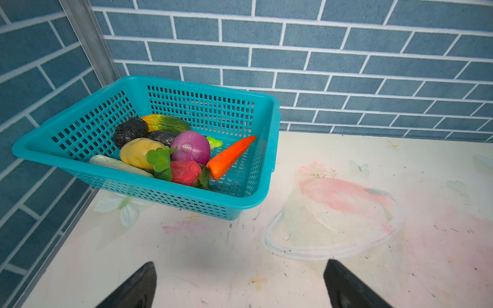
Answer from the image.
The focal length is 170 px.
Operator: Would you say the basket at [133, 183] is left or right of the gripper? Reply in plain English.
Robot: Aligning the TCP with the basket at [133, 183] requires a shift to the left.
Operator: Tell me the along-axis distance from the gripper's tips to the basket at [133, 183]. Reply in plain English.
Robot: Moving straight along its axis, the tool tip reaches the level of the basket at [133, 183] after 11.5cm.
